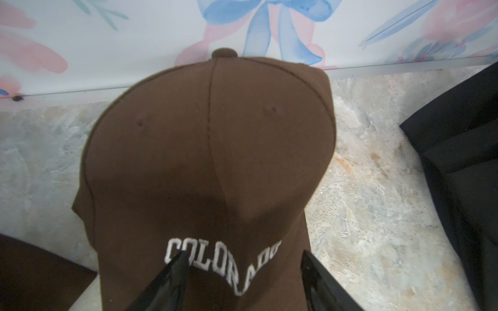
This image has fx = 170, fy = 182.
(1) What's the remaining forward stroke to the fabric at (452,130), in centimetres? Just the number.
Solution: 11
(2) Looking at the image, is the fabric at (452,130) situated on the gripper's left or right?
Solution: right
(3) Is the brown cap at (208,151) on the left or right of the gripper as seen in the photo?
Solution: left
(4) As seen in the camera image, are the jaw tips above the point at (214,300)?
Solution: yes
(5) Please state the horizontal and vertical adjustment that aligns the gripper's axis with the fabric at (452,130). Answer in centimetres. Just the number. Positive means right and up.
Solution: [22, 3]
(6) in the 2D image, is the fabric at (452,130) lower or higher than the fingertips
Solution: higher
